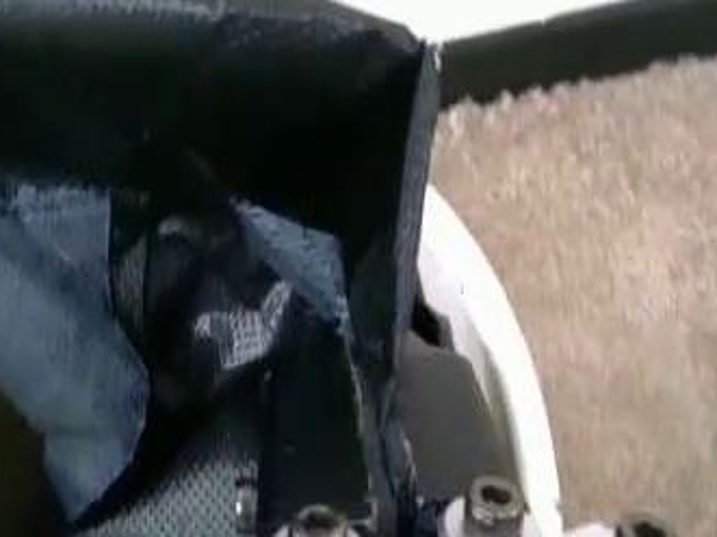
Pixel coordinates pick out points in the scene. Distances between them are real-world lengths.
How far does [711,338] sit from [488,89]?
21.4 cm

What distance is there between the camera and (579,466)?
461 millimetres

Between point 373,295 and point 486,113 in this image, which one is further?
point 486,113

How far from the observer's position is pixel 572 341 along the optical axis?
497 mm

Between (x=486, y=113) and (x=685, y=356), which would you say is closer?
(x=685, y=356)

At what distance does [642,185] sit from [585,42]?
0.09m

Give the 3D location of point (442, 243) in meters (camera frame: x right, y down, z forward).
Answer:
(0.026, -0.006, 0.228)

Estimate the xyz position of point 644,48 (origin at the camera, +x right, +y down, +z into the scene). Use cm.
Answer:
(21.1, -12.2, 56.4)

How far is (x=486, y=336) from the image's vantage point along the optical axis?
214mm

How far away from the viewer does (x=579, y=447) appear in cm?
46.7

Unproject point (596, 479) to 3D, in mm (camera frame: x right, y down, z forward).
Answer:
(148, 100, 456)

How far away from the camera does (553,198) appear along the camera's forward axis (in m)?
0.55

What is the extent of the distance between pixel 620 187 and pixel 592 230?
34 mm

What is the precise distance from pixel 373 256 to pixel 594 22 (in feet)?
1.58

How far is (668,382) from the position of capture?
0.47 m

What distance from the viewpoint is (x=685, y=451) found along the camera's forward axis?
45.3 centimetres

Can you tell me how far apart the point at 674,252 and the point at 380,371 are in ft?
1.46

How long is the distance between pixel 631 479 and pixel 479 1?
0.887 feet

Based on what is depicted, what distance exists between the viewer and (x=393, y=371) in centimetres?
11.5

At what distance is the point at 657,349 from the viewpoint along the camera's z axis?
48.3cm

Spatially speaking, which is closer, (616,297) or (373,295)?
(373,295)

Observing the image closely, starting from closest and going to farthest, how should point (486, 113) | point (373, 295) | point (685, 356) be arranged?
point (373, 295) < point (685, 356) < point (486, 113)

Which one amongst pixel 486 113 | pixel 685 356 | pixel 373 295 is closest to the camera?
pixel 373 295
